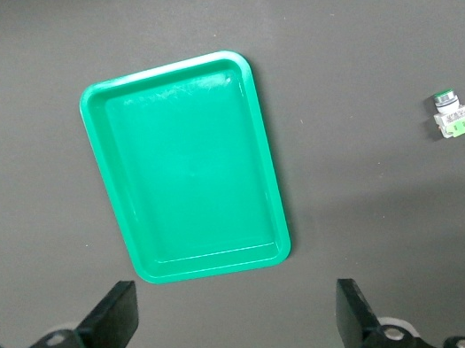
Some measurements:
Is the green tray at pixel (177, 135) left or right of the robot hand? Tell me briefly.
Easy: left.
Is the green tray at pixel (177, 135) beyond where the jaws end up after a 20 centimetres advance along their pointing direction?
yes
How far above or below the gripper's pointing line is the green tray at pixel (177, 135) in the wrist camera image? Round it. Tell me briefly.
Roughly 9 centimetres up.
